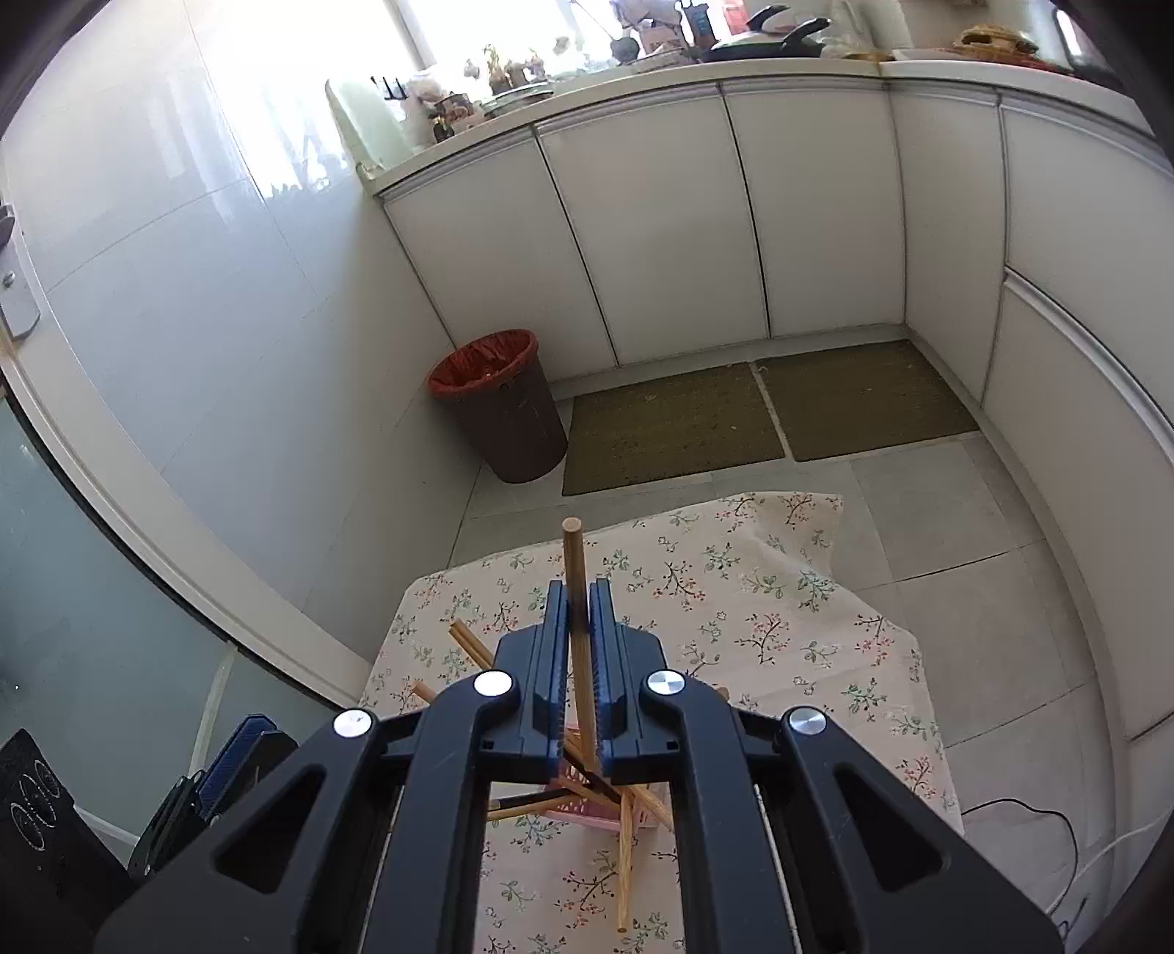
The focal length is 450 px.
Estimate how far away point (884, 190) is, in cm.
68.3
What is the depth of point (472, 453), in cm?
114.8
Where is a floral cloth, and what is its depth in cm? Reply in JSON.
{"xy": [735, 591], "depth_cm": 43.2}
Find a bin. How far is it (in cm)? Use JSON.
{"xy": [491, 382], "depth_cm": 86.5}
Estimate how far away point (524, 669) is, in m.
0.088
